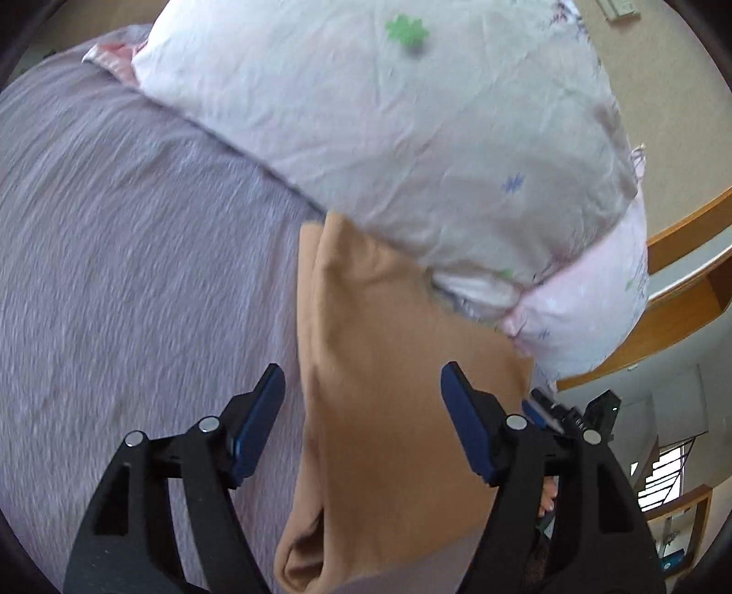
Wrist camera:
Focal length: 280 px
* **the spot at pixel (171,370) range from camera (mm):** 117
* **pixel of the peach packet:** no peach packet visible
